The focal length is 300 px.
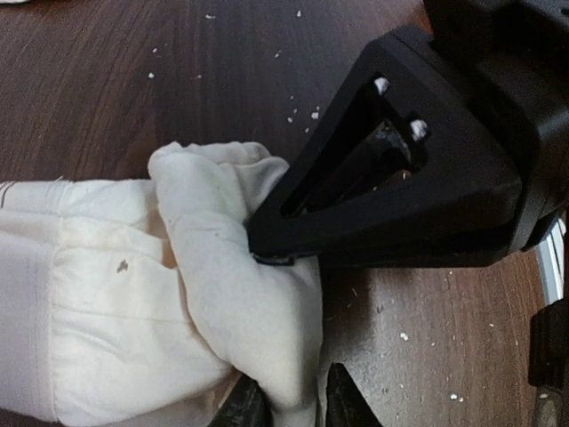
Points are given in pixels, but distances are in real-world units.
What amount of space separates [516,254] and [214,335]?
8.00 inches

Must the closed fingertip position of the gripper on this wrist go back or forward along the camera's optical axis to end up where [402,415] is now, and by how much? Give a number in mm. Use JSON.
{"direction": "forward", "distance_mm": 20}

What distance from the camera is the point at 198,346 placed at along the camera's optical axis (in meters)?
0.09

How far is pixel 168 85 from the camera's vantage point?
133 millimetres

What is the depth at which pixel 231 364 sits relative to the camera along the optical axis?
0.270 ft

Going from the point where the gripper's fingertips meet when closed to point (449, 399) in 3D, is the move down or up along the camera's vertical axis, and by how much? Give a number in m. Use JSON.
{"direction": "down", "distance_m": 0.039}

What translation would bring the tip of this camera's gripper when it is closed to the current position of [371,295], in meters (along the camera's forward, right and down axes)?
(0.036, 0.034, -0.020)

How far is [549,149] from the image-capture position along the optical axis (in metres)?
0.04

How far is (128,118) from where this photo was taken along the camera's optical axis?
121mm

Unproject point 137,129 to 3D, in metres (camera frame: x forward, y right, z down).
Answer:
(0.121, -0.072, -0.043)

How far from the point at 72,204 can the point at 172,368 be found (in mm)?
71

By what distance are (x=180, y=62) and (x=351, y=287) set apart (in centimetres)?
14.5

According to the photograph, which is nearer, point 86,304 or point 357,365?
point 86,304

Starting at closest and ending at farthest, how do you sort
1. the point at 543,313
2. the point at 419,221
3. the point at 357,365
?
the point at 419,221, the point at 357,365, the point at 543,313

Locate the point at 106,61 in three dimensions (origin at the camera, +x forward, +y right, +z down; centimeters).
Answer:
(12.7, -10.3, -8.9)

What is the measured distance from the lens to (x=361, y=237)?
7.3 cm

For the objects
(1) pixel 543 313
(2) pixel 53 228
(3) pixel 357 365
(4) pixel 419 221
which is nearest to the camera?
(4) pixel 419 221

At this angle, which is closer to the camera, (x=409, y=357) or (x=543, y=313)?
(x=409, y=357)

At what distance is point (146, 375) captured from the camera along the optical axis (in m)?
0.08

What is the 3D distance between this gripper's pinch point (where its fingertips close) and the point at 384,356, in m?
0.05

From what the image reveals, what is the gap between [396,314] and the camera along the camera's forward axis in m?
0.13

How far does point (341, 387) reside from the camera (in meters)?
0.07

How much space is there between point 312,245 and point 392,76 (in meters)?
0.05

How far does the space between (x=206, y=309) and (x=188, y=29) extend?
16.3cm

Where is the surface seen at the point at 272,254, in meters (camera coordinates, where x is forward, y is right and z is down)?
(0.091, -0.006, 0.010)

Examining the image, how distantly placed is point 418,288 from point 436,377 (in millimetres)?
47
